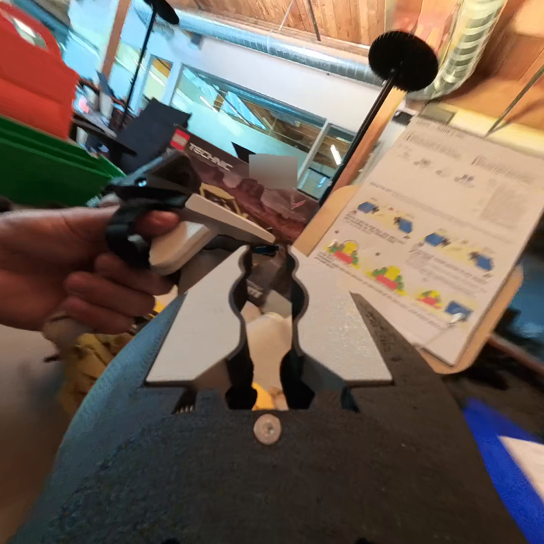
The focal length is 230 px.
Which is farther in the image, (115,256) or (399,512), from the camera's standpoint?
(115,256)

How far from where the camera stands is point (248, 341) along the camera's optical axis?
1.104ft

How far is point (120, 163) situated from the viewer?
104.2cm

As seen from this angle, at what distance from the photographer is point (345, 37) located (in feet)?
11.252

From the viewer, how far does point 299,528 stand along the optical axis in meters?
0.038

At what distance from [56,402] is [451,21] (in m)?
3.403

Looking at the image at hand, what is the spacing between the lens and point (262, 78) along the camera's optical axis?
4068 millimetres

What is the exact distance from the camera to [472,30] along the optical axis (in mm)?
1680

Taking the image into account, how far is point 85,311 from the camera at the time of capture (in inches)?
5.80

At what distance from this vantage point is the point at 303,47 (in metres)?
2.895

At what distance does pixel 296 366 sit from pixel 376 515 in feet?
0.130

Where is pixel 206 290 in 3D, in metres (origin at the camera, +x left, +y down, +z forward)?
(0.027, 0.008, 0.096)

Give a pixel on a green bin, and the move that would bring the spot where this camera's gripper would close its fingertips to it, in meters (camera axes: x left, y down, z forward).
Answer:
(44, 170), offset (0.399, -0.162, 0.249)

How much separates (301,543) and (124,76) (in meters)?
6.352

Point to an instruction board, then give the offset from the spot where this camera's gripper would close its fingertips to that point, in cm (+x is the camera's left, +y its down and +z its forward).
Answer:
[427,235], offset (-28.1, -5.1, 26.0)

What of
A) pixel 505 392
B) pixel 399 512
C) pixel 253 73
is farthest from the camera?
pixel 253 73

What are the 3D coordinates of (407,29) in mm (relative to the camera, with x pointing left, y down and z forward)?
(-1270, -2279, 2143)

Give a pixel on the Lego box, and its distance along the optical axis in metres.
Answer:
(235, 188), 0.505 metres

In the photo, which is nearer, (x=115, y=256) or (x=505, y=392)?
(x=115, y=256)

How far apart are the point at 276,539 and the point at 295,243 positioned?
44.4 cm
